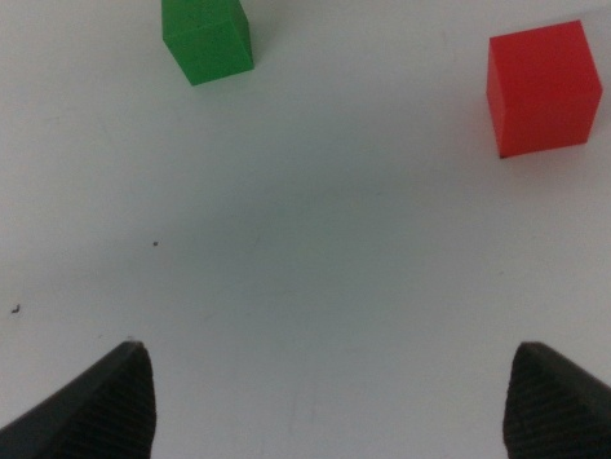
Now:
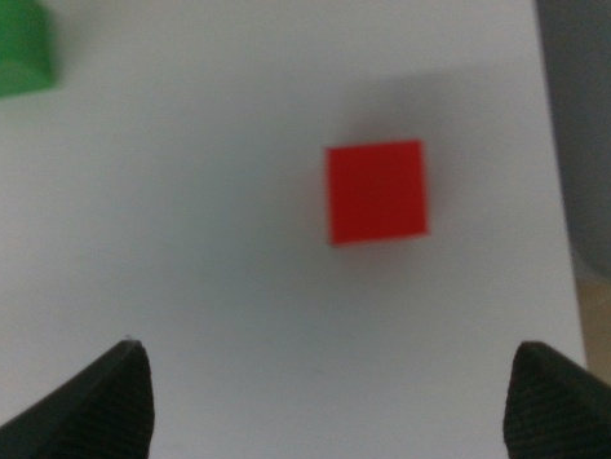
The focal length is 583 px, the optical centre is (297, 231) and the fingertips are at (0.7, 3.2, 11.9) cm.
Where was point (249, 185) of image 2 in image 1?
[419, 117]
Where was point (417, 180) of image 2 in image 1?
[584, 52]
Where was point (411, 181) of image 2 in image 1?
[578, 54]
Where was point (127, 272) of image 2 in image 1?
[308, 196]
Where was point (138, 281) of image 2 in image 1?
[318, 203]
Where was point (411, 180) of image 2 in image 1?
[578, 53]
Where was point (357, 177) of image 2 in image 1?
[524, 57]
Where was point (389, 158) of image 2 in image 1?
[553, 39]
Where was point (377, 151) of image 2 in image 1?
[541, 36]
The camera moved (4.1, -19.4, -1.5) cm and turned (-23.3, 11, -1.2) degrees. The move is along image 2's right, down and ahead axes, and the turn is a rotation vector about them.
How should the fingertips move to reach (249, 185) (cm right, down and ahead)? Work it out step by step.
In image 1: (419, 117)
Lens distortion: small
Without the rotation = (419, 117) rotated by (23.3, -11, 1.2) degrees = (321, -159)
Shift in y = -159 - 185 = -344 px
Pixels from centre = -159 - 231 = -390 px
Depth = (focal length * move down - pixels from centre * move ahead) / shift = (583 * (-19.4) - (-390) * (-1.5)) / (-344) = (-11310.2 - 585) / (-344) = -11895.2 / (-344) = 34.6 cm
Right of the camera = (x - centre x) * depth / focal length = (249 - 297) * 34.6 / 583 = -2.8 cm
Down from the camera = (y - centre y) * depth / focal length = (185 - 231) * 34.6 / 583 = -2.7 cm
Offset = (right, down, depth) - fingertips = (-2.8, -2.7, 34.6) - (0.7, 3.2, 11.9) = (-3.5, -5.9, 22.7) cm
Between the fingers? no
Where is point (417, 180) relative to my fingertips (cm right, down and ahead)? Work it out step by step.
In image 1: (584, 52)
Lens distortion: small
Without the rotation = (584, 52) rotated by (23.3, -11, 1.2) degrees = (510, -227)
Shift in y = -227 - 180 = -407 px
Pixels from centre = -227 - 231 = -458 px
Depth = (focal length * move down - pixels from centre * move ahead) / shift = (583 * (-19.4) - (-458) * (-1.5)) / (-407) = (-11310.2 - 687) / (-407) = -11997.2 / (-407) = 29.5 cm
Right of the camera = (x - centre x) * depth / focal length = (417 - 297) * 29.5 / 583 = 6.1 cm
Down from the camera = (y - centre y) * depth / focal length = (180 - 231) * 29.5 / 583 = -2.6 cm
Offset = (right, down, depth) - fingertips = (6.1, -2.6, 29.5) - (0.7, 3.2, 11.9) = (5.4, -5.8, 17.6) cm
Between the fingers? no
